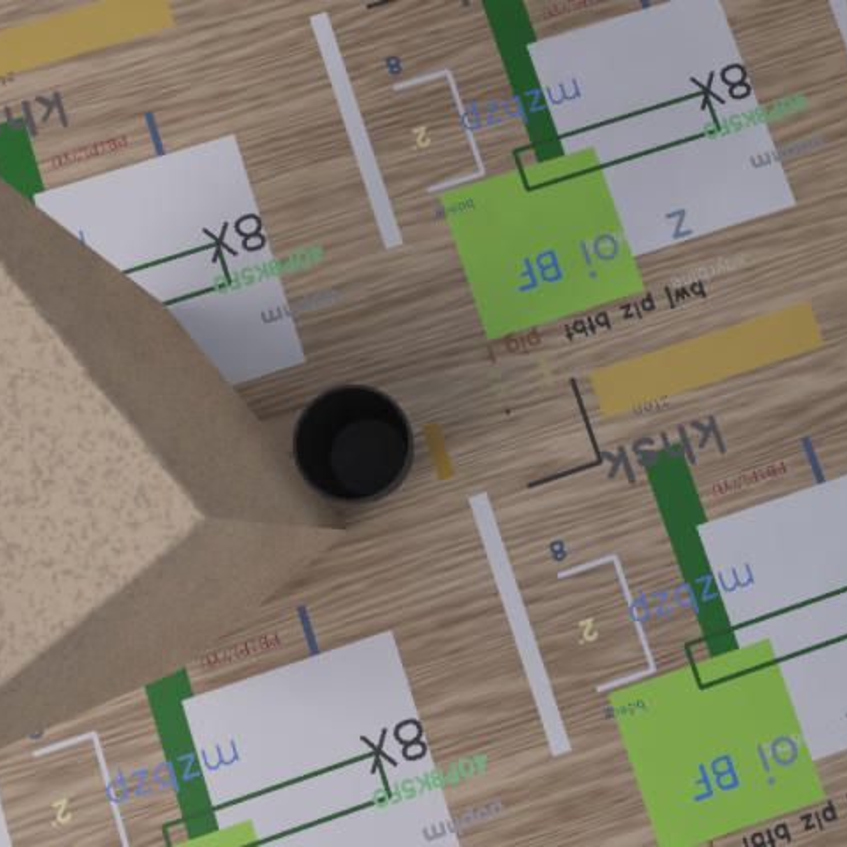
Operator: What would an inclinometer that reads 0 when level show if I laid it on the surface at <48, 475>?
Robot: 0°
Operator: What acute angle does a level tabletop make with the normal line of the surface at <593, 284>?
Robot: 90°
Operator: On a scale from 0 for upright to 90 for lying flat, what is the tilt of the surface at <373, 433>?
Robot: 90°
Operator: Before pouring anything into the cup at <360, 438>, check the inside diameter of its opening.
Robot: 43 mm
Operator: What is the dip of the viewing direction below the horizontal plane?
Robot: 83°
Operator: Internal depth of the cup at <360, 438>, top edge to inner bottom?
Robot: 61 mm
